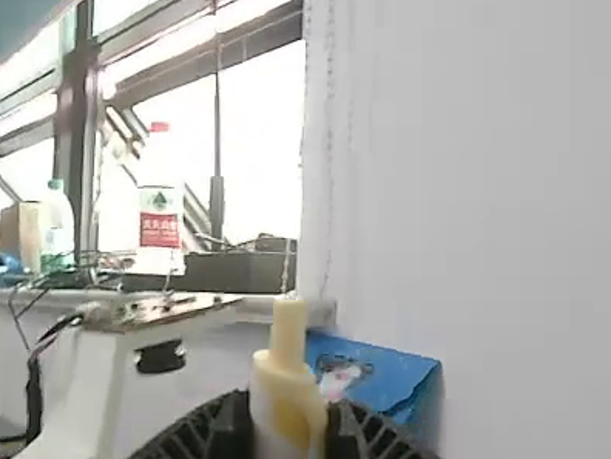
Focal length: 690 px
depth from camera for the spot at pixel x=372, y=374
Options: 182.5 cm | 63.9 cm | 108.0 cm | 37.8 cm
63.9 cm

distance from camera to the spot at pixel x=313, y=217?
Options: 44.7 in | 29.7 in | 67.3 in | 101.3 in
29.7 in

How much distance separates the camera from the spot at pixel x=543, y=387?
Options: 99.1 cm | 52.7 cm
52.7 cm

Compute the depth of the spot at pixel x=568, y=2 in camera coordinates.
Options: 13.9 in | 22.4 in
22.4 in

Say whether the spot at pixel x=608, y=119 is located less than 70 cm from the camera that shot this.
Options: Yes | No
Yes

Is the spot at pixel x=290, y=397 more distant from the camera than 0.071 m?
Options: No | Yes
Yes

